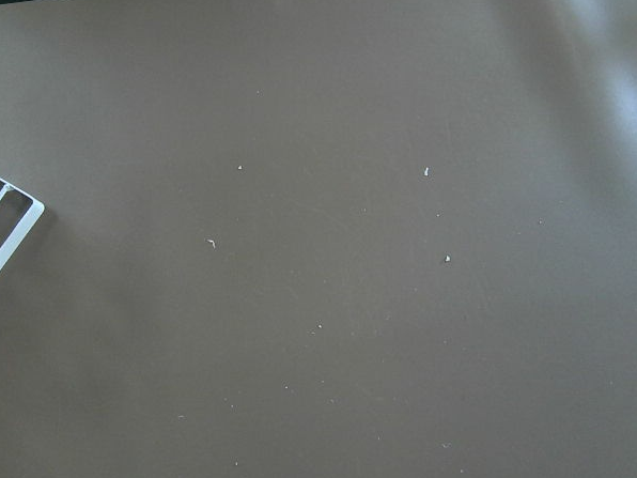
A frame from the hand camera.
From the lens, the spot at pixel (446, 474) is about 13.3 in away.
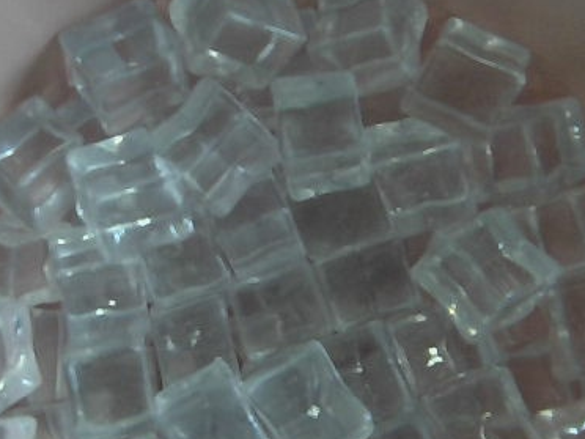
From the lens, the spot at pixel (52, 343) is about 6.7 in away.
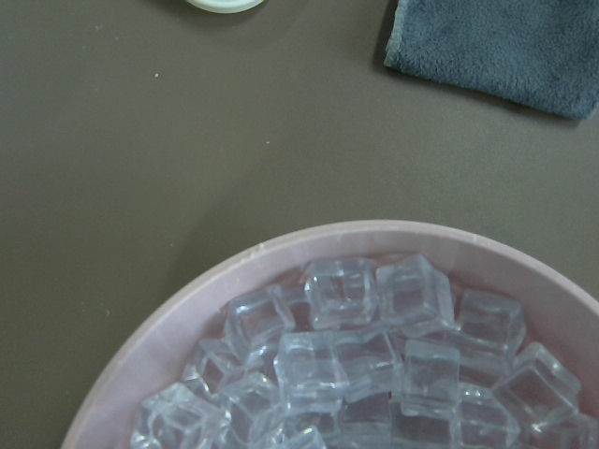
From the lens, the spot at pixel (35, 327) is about 8.8 in away.
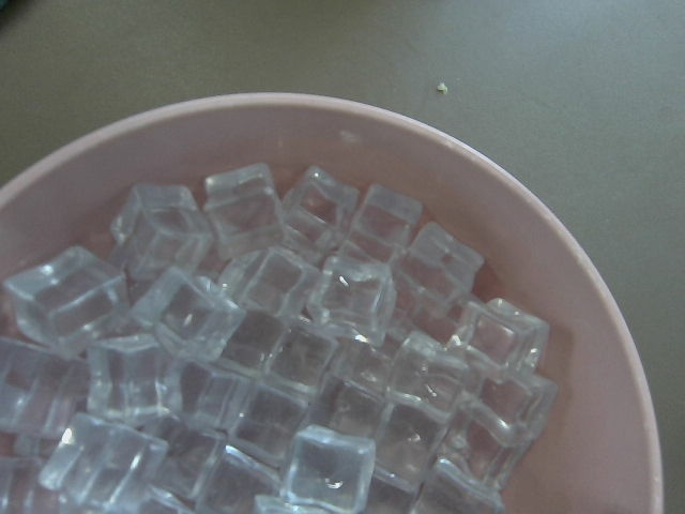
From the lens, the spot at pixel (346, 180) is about 6.6 in away.
